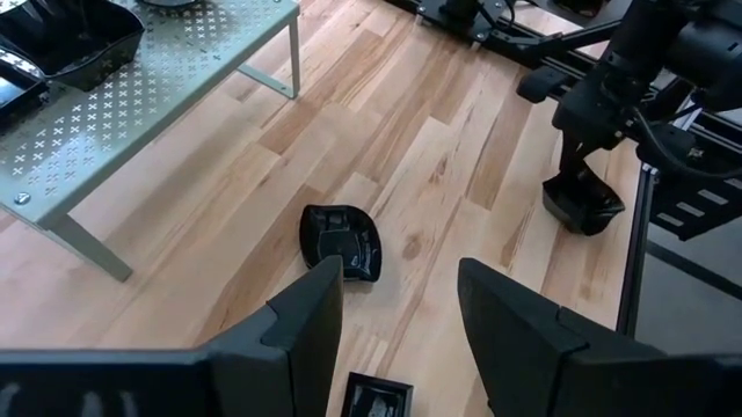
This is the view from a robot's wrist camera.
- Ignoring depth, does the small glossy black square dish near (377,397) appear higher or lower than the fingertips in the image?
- lower
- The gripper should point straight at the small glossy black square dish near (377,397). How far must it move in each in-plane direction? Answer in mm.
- left by 7mm, then down by 231mm
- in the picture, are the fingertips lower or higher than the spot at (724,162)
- lower
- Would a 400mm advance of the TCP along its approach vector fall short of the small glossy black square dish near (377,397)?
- no
